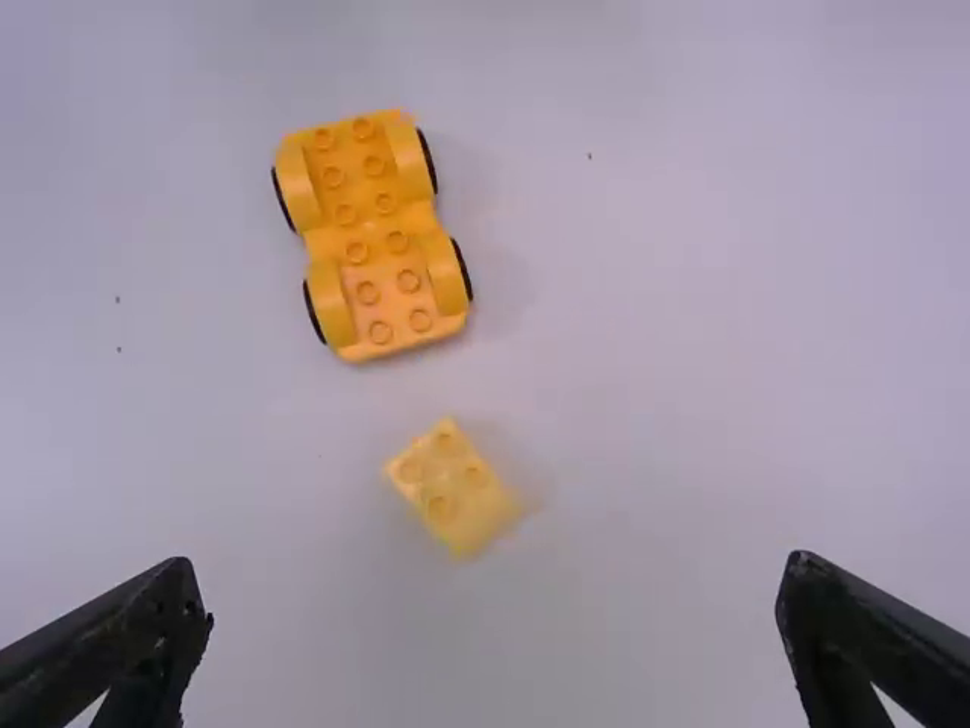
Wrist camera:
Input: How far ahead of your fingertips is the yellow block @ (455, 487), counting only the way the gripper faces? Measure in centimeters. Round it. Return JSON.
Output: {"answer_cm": 11}
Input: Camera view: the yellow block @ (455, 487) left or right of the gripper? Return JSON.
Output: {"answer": "left"}
